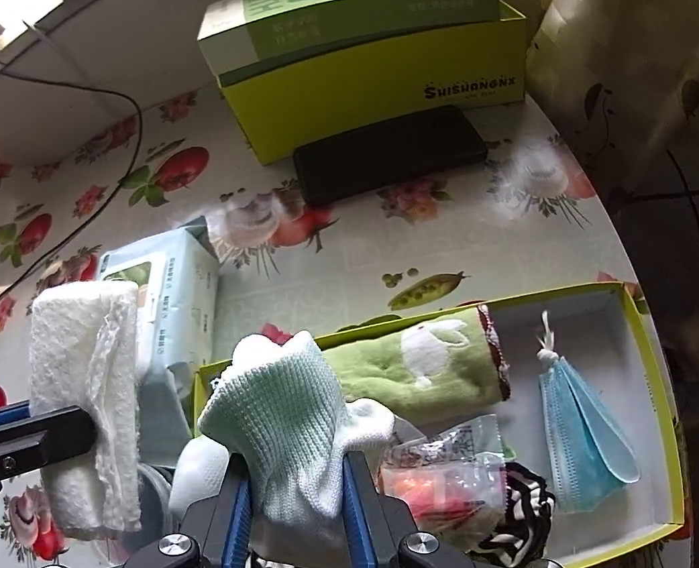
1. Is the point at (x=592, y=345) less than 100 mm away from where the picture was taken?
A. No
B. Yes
A.
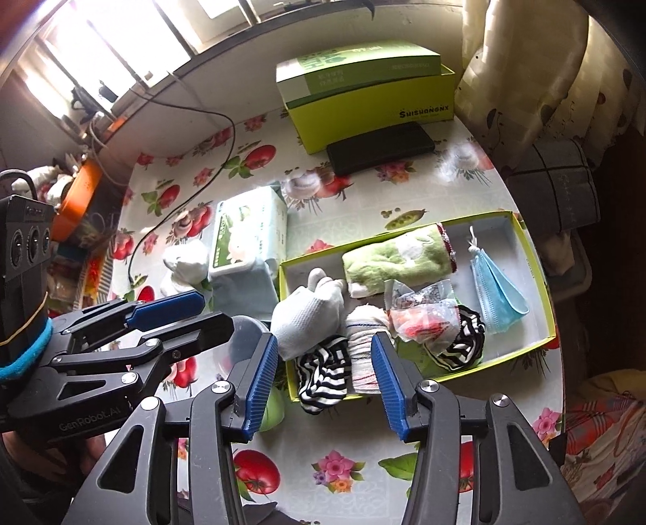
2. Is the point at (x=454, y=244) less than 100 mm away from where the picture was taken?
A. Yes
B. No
B.
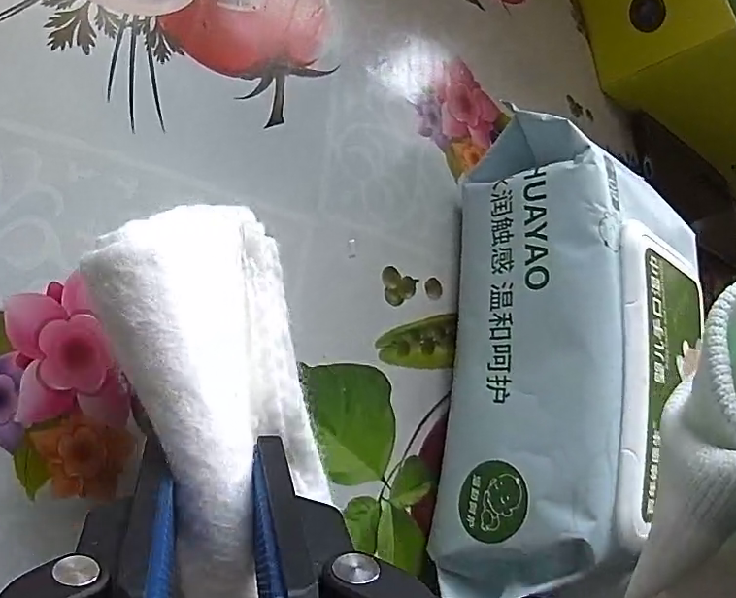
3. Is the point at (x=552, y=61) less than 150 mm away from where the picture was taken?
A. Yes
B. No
B.
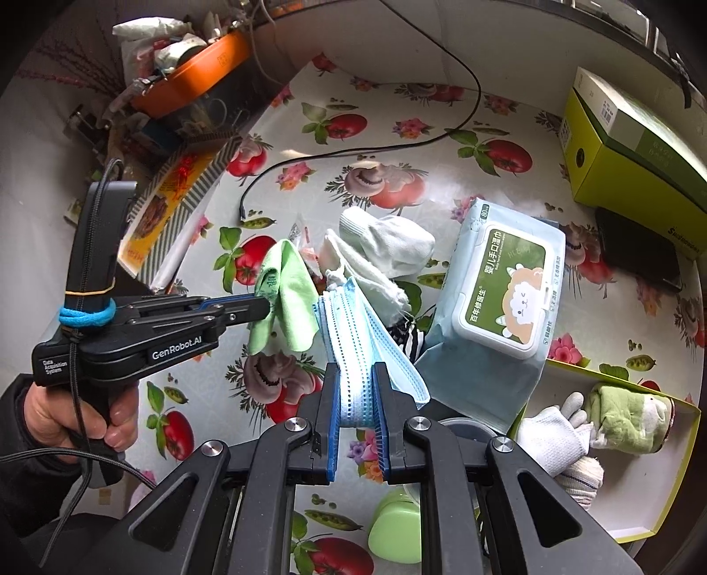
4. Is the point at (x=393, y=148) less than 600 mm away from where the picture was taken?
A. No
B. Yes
B.
